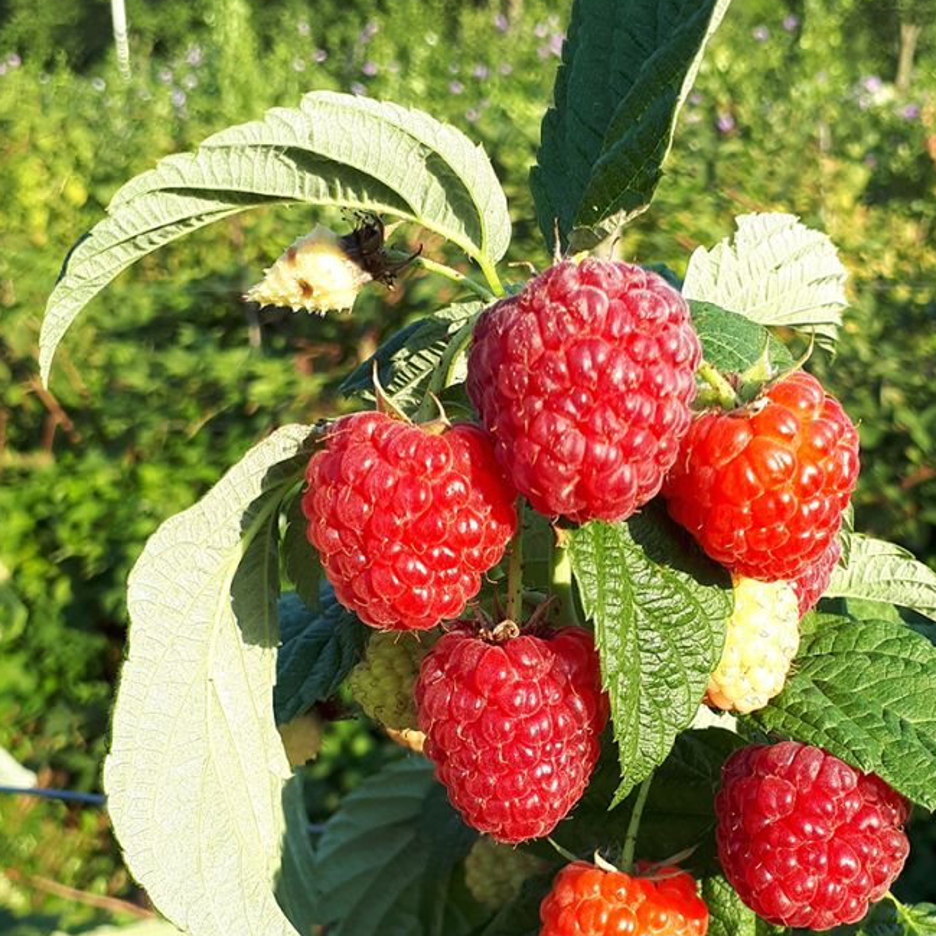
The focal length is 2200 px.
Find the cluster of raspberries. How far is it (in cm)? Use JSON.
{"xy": [540, 684], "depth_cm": 22.2}
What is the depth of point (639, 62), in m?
0.224
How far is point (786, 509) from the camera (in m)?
0.211
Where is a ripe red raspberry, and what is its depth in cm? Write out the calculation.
Pixel: (587, 387)
Edges: (573, 517), (596, 260)
Size in the image = sqrt((596 - 573)^2 + (517 - 260)^2) = 258 px
Actual size: about 2.5 cm
Depth = focal length * actual size / size in the image = 2200 * 2.5 / 258 = 21.3 cm
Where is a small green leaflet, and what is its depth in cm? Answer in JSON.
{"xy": [211, 723], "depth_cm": 22.9}
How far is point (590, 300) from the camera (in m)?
0.210
